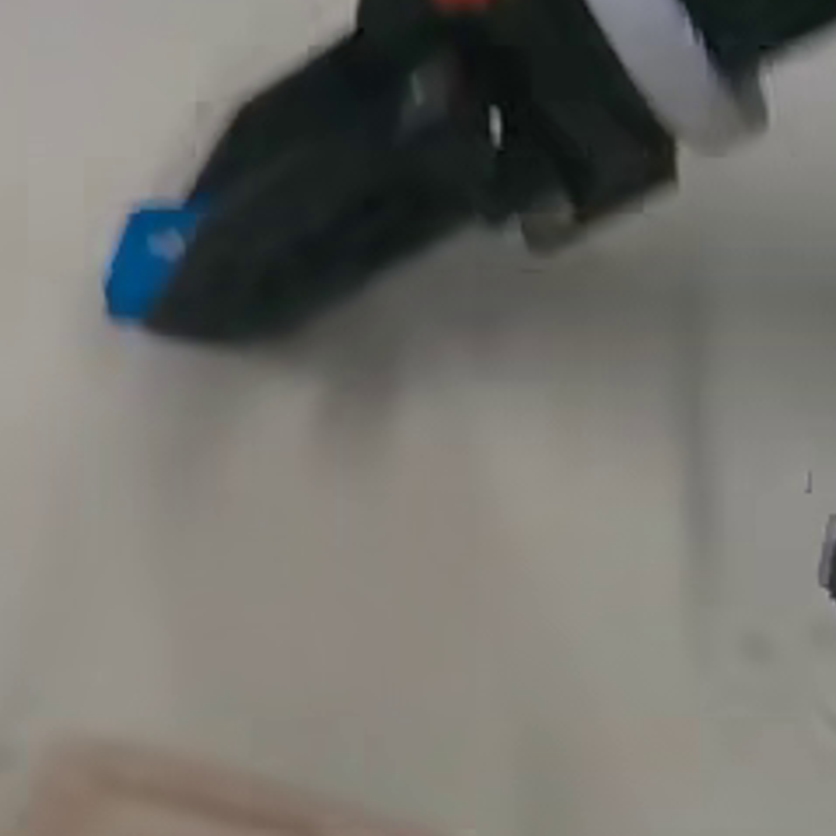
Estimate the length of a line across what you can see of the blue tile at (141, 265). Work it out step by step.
Real span ≈ 2.6 cm
Endpoints: (114, 320), (172, 204)
Span in the image = √((172 − 114)² + (320 − 204)²) = 130 px
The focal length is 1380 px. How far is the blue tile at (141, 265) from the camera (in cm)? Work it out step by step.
Distance = focal length × real span ÷ span in the image = 1380 × 2.6 ÷ 130 = 27.6 cm
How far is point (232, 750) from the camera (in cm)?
20.6
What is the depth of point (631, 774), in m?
0.202
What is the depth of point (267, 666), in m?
0.218
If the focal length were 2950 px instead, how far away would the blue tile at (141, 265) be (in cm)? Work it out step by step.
Distance = focal length × real span ÷ span in the image = 2950 × 2.6 ÷ 130 = 59.0 cm
